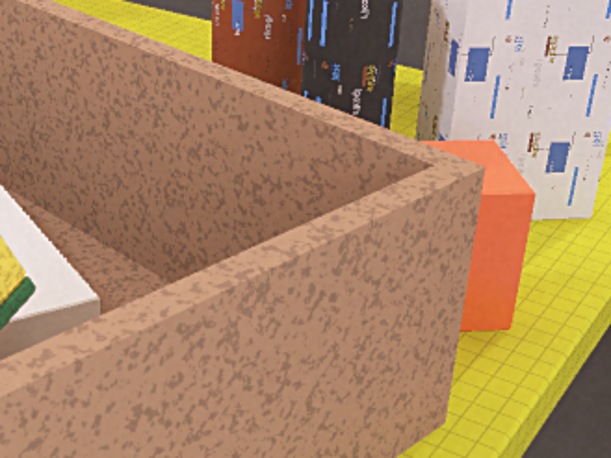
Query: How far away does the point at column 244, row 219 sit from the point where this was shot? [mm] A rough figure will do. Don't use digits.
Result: Four hundred ninety-six millimetres.
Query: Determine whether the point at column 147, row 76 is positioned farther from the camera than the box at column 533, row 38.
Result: Nope.
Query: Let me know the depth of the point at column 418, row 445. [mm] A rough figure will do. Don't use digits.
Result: Four hundred fifty-three millimetres.
